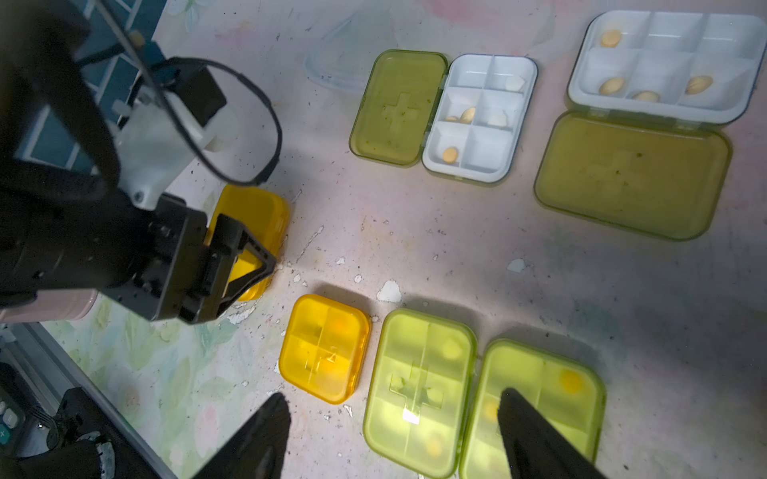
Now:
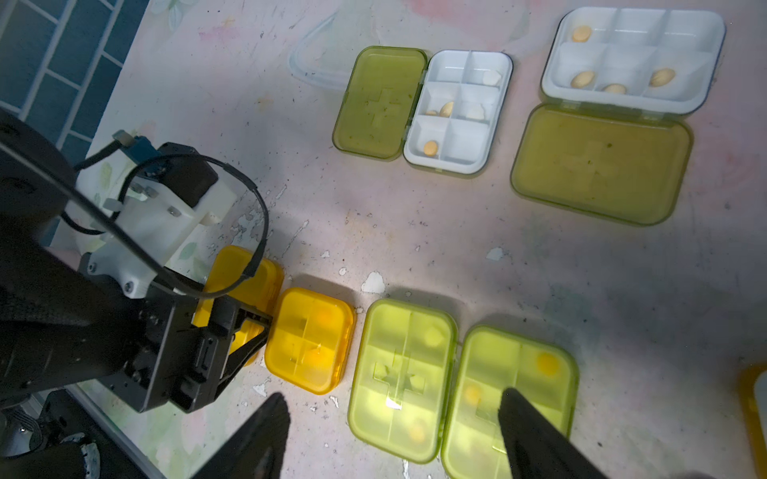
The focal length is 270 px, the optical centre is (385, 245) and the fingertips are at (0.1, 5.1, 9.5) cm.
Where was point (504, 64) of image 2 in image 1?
[528, 69]
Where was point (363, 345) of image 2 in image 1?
[379, 355]
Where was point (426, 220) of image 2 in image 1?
[444, 229]
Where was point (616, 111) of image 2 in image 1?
[648, 120]
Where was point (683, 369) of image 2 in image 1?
[717, 393]
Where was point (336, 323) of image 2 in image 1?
[352, 331]
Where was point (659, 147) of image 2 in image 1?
[694, 158]
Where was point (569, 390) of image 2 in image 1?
[595, 411]
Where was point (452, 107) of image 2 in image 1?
[473, 113]
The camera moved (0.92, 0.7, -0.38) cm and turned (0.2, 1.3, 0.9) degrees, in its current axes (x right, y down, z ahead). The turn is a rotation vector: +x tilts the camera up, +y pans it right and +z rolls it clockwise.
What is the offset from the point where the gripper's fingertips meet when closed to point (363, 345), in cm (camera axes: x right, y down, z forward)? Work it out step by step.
In image 1: (379, 355)
Lens distortion: small
With the camera's turn undone = (379, 355) rotated by (-0.2, -1.3, -0.9) degrees = (375, 356)
Parallax in x = 375 - 363 = 12 px
Pixels from centre = 375 - 385 = -10 px
Depth = (focal length * move right - pixels from centre * move ahead) / parallax = (270 * 0.92 - (-10) * (-0.38)) / 12 = (248.4 - 3.8) / 12 = 244.6 / 12 = 20.4 cm
Right of the camera: about -1.6 cm
Down from the camera: about 7.0 cm
Offset = (right, down, depth) - fingertips = (-1.6, 7.0, 20.4) - (0.1, 5.1, 9.5) = (-1.7, 1.9, 10.9) cm
Between the fingers? no
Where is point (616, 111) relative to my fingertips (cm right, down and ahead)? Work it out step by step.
In image 1: (648, 120)
Lens distortion: small
With the camera's turn undone = (648, 120) rotated by (-0.2, -1.3, -0.9) degrees = (634, 120)
Parallax in x = 634 - 616 = 18 px
Pixels from centre = 634 - 385 = 249 px
Depth = (focal length * move right - pixels from centre * move ahead) / parallax = (270 * 0.92 - 249 * (-0.38)) / 18 = (248.4 - (-94.62)) / 18 = 343.02 / 18 = 19.1 cm
Right of the camera: about 16.4 cm
Down from the camera: about -8.9 cm
Offset = (right, down, depth) - fingertips = (16.4, -8.9, 19.1) - (0.1, 5.1, 9.5) = (16.3, -14.0, 9.6) cm
Between the fingers? no
